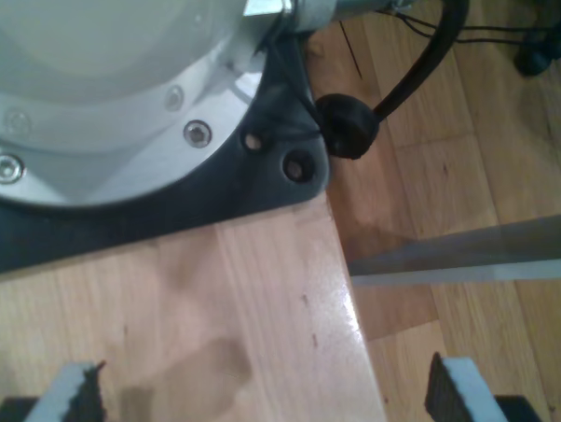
### Find the distance between the surface at x=540, y=172 and the wooden counter seen at x=223, y=308.
1) 1119 millimetres
2) 509 millimetres
3) 2460 millimetres
4) 232 millimetres
1

### Measure the straight-line distance from the surface at x=152, y=314 to the surface at x=192, y=357. No need to be exact.
18 millimetres

### Is it the case that the wooden counter seen at x=223, y=308 is closer to the camera than the surface at x=551, y=354?
1) Yes
2) No
1

### What is the distance between the camera and the surface at x=261, y=100?
1) 180 millimetres
2) 104 millimetres
3) 311 millimetres
1

